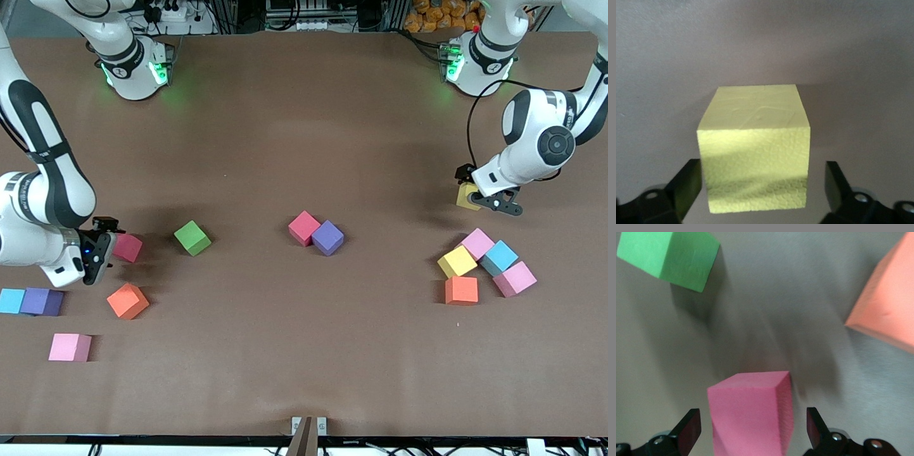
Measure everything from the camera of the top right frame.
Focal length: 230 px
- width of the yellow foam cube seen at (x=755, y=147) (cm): 5.8
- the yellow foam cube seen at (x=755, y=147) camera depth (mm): 119
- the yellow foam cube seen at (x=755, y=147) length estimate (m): 0.084
